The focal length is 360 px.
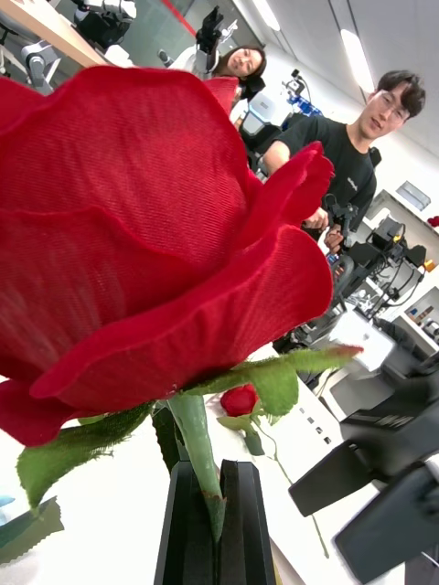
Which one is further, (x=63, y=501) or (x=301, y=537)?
(x=301, y=537)

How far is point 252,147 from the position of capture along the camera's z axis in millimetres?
2168

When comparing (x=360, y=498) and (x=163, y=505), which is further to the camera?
(x=360, y=498)

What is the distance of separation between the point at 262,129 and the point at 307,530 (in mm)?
1941

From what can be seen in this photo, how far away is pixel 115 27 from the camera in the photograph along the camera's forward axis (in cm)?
281.0

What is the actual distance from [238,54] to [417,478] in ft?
7.73

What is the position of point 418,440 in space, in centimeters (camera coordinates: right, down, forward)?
(10.5, 7.8, 18.6)

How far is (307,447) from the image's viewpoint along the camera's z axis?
74.6 cm

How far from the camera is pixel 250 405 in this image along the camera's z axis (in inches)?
25.88

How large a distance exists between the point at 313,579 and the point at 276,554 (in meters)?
0.06

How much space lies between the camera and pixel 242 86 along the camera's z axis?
84.32 inches

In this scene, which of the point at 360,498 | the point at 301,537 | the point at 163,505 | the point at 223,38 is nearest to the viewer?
the point at 163,505

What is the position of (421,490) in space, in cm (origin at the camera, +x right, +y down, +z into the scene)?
(9.6, 9.3, 16.7)

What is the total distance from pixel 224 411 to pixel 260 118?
6.074 ft

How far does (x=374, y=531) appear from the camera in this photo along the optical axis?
16.2 cm

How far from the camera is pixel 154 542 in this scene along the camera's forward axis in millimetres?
415

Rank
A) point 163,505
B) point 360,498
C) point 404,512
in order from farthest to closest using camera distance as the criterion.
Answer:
point 360,498
point 163,505
point 404,512

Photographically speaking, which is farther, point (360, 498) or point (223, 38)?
point (223, 38)

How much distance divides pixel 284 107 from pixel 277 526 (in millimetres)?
2014

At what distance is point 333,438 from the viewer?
2.389ft

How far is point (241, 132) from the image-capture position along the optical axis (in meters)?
2.11

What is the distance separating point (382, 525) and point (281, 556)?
45.6 centimetres

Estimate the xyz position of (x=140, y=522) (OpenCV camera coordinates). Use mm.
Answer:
(-92, 273, 422)
